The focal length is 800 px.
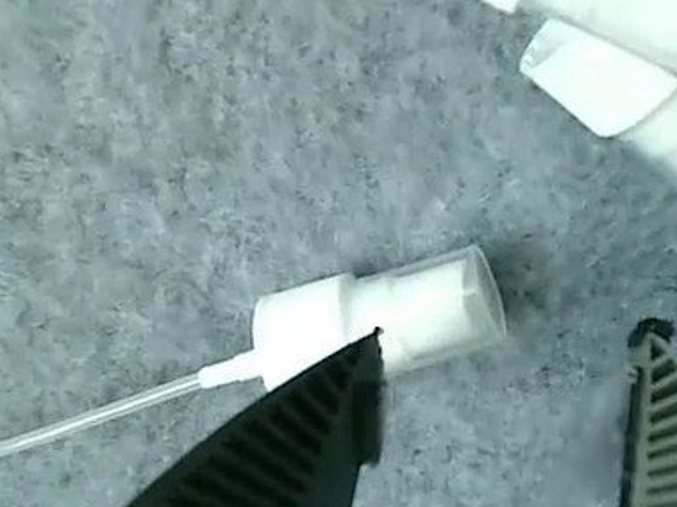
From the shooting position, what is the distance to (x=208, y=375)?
169mm

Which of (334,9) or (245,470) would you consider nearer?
(245,470)

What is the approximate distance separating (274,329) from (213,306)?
19 millimetres

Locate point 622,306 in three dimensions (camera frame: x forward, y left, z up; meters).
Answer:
(0.144, -0.052, -0.010)

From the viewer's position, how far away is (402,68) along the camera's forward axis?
0.135 metres

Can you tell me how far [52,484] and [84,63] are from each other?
3.91 inches

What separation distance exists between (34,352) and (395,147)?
0.297 ft

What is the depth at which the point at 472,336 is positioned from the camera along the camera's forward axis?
0.446 ft

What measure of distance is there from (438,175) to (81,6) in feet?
0.223

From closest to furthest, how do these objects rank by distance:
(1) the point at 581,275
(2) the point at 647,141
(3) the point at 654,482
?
1. (3) the point at 654,482
2. (2) the point at 647,141
3. (1) the point at 581,275

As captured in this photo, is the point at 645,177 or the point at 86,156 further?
the point at 86,156

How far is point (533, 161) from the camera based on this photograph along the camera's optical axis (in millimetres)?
137

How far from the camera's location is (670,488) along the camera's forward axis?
0.091 metres

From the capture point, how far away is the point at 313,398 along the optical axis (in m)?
0.116

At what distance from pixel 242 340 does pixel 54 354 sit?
0.042m

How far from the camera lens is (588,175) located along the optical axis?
13.6 cm

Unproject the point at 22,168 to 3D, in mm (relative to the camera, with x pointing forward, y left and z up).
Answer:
(158, 59, 16)

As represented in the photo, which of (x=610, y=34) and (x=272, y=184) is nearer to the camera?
(x=610, y=34)

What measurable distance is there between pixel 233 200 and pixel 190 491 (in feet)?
0.216

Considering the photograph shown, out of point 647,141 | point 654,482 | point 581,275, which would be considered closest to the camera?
point 654,482

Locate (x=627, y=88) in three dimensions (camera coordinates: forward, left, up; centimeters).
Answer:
(10.9, -4.0, 2.3)

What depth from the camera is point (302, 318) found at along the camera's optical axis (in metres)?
0.146

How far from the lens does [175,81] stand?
0.473 ft
